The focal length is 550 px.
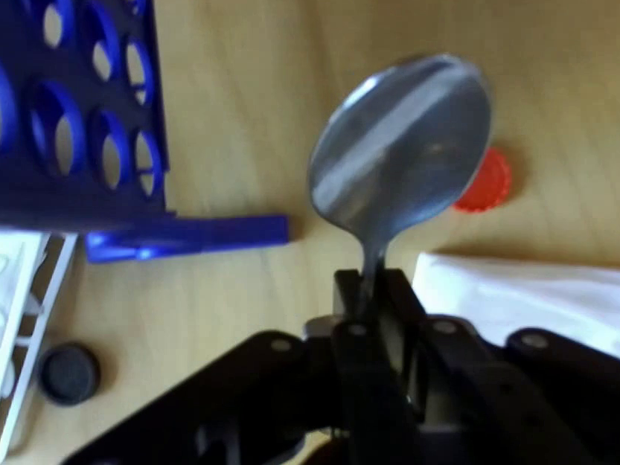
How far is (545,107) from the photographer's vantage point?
0.259 m

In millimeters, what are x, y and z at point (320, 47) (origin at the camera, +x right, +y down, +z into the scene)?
(5, -90, 268)

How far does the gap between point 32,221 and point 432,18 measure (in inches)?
8.33

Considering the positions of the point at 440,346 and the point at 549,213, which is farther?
the point at 549,213

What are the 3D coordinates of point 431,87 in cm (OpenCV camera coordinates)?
(2.8, -3.4, 13.2)

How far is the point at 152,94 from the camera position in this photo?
0.212 metres

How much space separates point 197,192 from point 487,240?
14.1 centimetres

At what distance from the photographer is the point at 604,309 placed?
24.9 cm

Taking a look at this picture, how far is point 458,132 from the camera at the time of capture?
5.48 inches

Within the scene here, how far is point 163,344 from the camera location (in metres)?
0.271

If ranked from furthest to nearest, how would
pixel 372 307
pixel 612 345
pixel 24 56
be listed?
pixel 612 345, pixel 372 307, pixel 24 56

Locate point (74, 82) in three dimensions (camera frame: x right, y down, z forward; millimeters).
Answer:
(-63, -40, 143)

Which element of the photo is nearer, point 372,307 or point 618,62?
point 372,307

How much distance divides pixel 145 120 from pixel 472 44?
0.157 meters

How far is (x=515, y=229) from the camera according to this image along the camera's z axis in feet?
0.849

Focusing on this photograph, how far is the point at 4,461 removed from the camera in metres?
0.273

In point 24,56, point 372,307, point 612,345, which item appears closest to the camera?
point 24,56

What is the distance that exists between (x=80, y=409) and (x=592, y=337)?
0.813ft

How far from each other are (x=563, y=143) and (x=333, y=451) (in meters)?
0.214

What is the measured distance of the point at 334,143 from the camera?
0.459ft

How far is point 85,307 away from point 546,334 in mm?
224

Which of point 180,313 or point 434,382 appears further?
point 180,313

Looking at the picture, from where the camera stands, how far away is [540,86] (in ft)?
0.850
